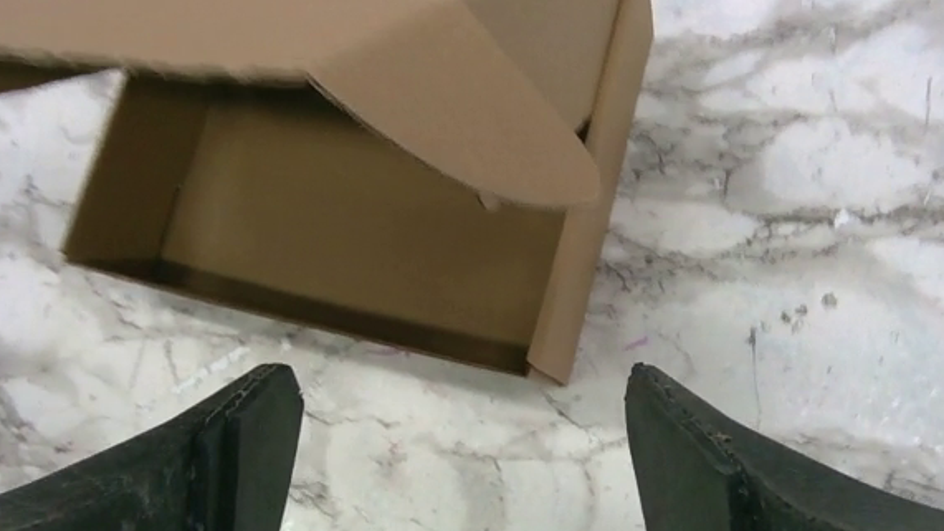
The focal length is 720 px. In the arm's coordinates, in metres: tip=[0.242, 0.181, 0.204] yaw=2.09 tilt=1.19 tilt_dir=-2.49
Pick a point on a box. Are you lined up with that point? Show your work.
Box: pixel (351, 181)
Where the gripper would land if it went straight down: (604, 449)
Gap right in the image ≈ -0.129 m
Gap up in the image ≈ 0.145 m
Image right, in the arm's axes = (cos(yaw), sin(yaw)) = (cos(2.09), sin(2.09)) = (-0.496, 0.868)
Image up, in the arm's axes = (-sin(yaw), cos(yaw)) = (-0.868, -0.496)
Move = gap right * image right + gap up * image up = -0.129 * (-0.496, 0.868) + 0.145 * (-0.868, -0.496) = (-0.062, -0.184) m
New position = tip + move = (0.242, 0.181) + (-0.062, -0.184) = (0.180, -0.003) m
Length of the move = sqrt((-0.062)^2 + (-0.184)^2) = 0.194 m
Lined up (within 0.02 m)? 0.194 >= 0.02, so no
